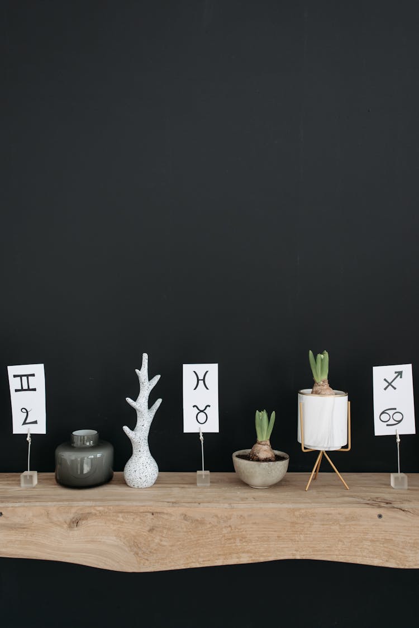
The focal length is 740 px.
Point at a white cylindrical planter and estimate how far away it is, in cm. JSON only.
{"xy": [323, 419], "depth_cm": 149.4}
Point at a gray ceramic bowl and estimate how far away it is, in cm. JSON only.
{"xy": [260, 470], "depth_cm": 147.4}
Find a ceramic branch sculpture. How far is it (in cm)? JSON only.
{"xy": [139, 435], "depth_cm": 151.7}
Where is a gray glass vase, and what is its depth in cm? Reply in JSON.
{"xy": [84, 460], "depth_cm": 148.1}
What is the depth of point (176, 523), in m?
1.40
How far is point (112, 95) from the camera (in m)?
1.64
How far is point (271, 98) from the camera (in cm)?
163.6
